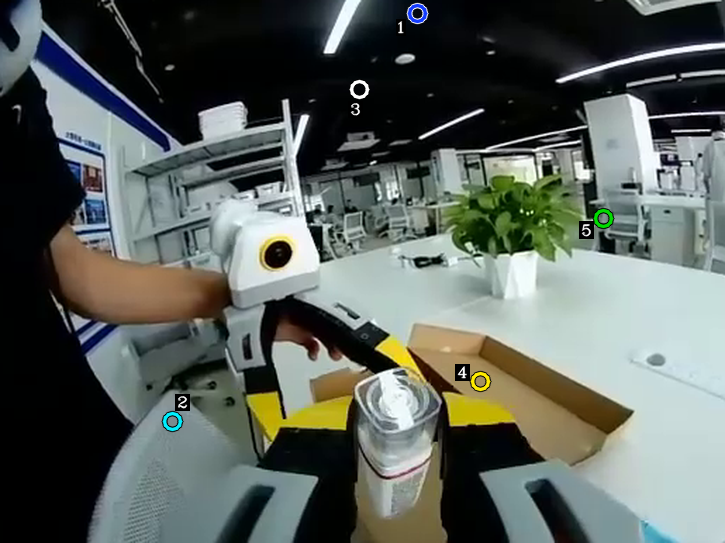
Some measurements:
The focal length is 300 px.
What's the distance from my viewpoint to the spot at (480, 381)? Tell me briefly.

About 1 foot from the camera.

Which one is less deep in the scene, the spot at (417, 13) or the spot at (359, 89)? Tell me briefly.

The spot at (417, 13), I think.

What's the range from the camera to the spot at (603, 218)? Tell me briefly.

That's 8 feet.

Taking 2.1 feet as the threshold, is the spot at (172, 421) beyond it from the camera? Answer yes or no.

no

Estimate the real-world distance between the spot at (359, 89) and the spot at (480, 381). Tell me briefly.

Just about 14 feet.

